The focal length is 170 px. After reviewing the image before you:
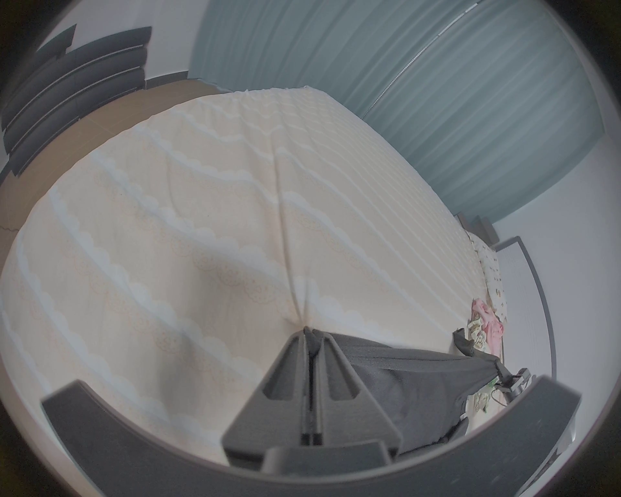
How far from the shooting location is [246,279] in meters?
0.158

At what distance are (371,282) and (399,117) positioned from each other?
4.471ft

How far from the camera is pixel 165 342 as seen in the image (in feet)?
0.324

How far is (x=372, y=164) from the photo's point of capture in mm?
485

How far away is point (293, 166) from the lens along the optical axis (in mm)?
275

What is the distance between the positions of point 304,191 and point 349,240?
0.105 meters

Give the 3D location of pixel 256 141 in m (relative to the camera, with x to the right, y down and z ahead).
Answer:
(-0.093, -0.189, 0.259)

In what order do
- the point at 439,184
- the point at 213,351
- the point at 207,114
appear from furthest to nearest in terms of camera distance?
the point at 439,184, the point at 207,114, the point at 213,351

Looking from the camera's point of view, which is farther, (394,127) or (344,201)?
(394,127)

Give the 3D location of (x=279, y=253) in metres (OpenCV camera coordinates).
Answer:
(-0.034, 0.005, 0.188)

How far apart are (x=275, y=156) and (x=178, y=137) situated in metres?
0.157

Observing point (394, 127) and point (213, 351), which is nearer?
point (213, 351)

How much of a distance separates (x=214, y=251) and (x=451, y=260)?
73.9 cm

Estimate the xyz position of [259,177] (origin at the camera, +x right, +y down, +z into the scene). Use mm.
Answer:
(-71, -102, 225)

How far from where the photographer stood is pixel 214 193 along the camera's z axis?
181mm

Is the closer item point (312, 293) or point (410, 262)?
point (312, 293)

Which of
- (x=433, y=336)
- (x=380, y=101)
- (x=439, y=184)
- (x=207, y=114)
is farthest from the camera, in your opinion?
(x=439, y=184)

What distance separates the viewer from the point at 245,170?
0.219m

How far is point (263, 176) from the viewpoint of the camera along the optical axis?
0.229 meters

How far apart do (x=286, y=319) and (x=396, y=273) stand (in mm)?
222

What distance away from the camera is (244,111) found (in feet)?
0.929

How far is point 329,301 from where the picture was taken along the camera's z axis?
0.193 m

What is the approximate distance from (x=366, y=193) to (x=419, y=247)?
0.203 m
